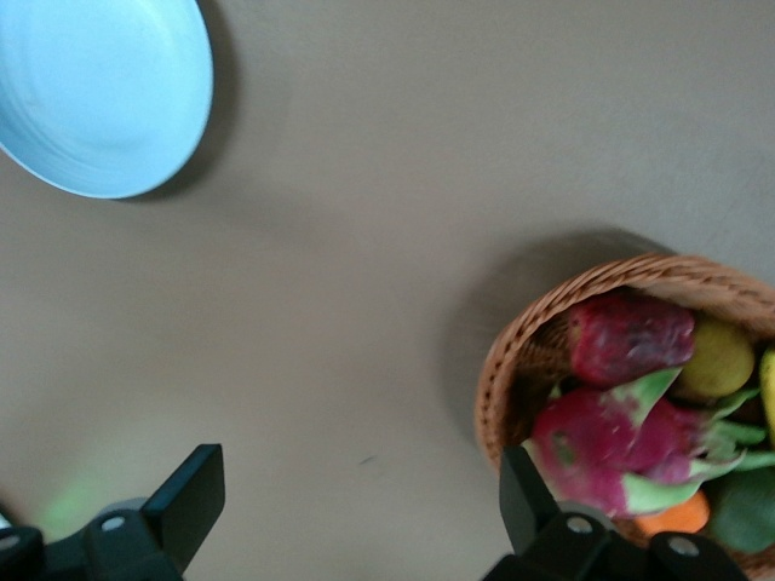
[request] Tell me whether the blue plate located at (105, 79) is left or right of the end effector.
[reply] To reach the blue plate, the hand has to go left.
[request] How far must the jaws travel forward to reach the level of the blue plate? I need it in centimetres.
[reply] The approach-axis offset between the TCP and the blue plate is 21.1 centimetres.
[request] Which way, up or down in the wrist camera picture, should the jaws move so they point straight at the blue plate?
[reply] For pointing at the blue plate, the required shift in the wrist image is up.
